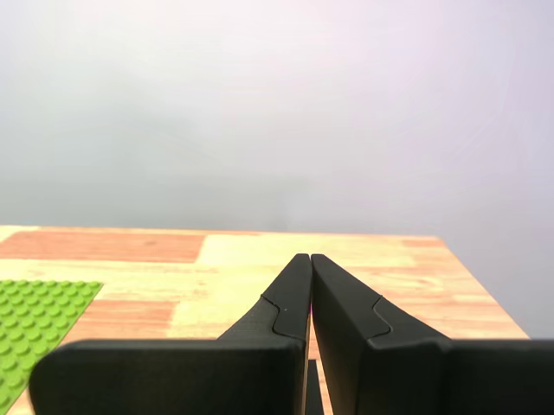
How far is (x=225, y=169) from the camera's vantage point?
1.04 metres

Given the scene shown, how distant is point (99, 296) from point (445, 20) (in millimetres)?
993

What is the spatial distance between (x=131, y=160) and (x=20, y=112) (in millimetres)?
323

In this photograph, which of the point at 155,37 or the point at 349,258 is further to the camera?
the point at 155,37

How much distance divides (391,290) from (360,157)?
2.195 feet

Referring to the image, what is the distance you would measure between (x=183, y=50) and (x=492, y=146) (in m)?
0.93

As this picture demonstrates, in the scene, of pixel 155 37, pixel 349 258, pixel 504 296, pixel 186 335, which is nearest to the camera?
pixel 186 335

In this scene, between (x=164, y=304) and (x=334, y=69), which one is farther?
(x=334, y=69)

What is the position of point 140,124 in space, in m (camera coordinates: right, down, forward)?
(-0.409, -0.238, 0.980)

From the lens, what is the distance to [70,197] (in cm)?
106.4

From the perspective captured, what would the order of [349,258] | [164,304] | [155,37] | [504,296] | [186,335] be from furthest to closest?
[504,296] → [155,37] → [349,258] → [164,304] → [186,335]

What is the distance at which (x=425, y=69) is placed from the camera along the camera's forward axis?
92.5 cm

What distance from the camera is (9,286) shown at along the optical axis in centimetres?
38.9

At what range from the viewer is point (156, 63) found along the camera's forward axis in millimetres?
915

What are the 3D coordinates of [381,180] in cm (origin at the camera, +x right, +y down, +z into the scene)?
(30.3, -8.4, 105.1)

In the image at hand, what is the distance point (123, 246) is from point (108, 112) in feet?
2.11

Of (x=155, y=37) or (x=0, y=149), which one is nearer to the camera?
(x=155, y=37)

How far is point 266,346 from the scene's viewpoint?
34 mm

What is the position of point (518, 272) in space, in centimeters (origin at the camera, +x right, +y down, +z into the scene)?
(82.0, 22.8, 117.5)

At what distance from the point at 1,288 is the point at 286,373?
0.48m

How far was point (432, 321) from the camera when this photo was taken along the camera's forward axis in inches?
14.32

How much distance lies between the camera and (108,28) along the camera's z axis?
2.890 ft

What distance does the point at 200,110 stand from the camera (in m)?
0.97
